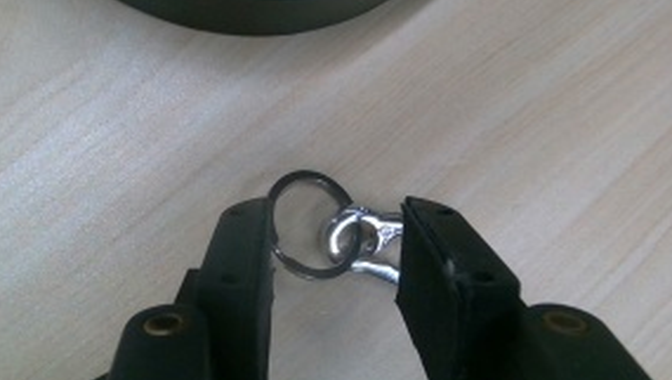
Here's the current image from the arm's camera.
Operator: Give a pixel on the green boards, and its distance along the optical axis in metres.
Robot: I can't see the green boards here.
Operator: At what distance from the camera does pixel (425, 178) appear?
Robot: approximately 0.154 m
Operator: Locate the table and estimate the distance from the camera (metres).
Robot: (3, 161), 0.118 m
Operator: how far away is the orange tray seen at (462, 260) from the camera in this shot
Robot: I don't see the orange tray anywhere in the frame.
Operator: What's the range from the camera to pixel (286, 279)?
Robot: approximately 0.141 m
